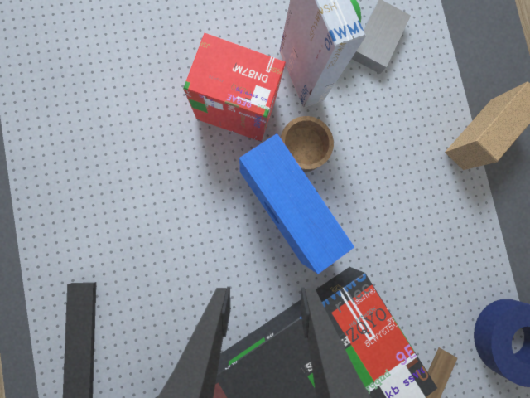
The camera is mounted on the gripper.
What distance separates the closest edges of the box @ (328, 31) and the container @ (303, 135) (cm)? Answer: 1.6 centimeters.
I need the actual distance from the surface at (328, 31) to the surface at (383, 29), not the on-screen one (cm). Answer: 13.3 centimeters.
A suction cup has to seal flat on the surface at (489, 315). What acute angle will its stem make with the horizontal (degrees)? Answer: 0 deg.
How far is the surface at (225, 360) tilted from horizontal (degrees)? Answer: 90 deg.
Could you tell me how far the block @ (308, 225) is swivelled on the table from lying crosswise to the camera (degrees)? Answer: 56 deg.
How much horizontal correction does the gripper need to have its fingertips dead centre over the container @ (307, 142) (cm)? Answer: 11.8 centimeters.
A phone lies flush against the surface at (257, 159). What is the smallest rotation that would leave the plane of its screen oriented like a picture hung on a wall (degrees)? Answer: 90 deg.
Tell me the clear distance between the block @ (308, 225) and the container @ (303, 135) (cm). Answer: 0.4 centimeters.
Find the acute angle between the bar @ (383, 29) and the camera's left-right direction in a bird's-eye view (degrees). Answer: 64 deg.
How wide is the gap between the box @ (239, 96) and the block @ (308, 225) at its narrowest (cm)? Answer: 1.3 centimeters.
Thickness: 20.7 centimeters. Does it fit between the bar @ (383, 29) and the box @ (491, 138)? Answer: Nope.
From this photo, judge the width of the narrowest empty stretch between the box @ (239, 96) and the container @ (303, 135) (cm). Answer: 1.5 centimeters.
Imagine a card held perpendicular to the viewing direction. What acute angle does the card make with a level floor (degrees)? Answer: 7 deg.
